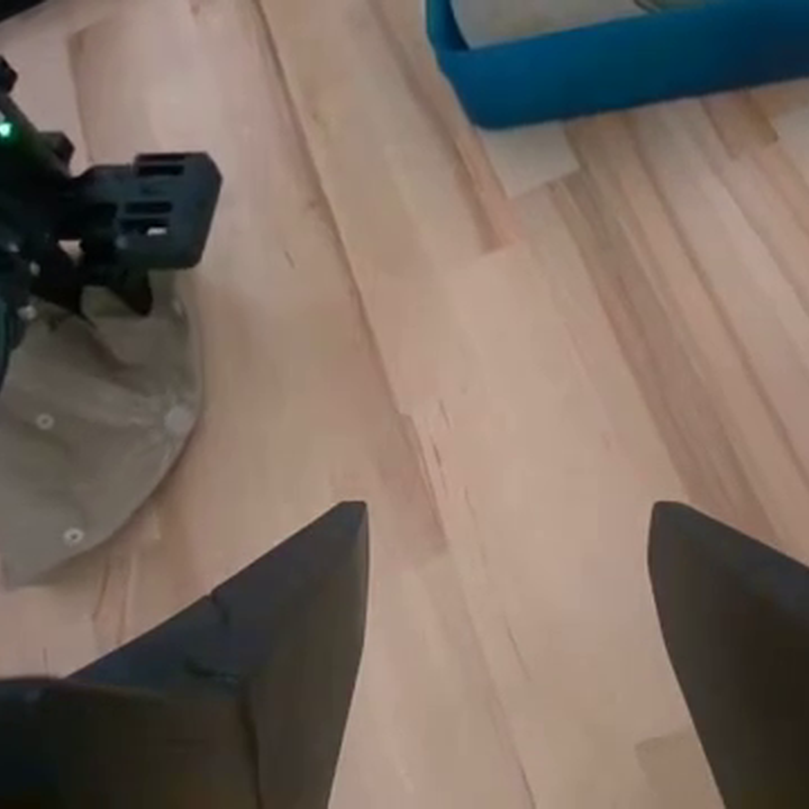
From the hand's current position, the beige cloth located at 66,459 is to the left.
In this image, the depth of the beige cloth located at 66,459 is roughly 14.5 inches.
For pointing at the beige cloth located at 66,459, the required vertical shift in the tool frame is down.
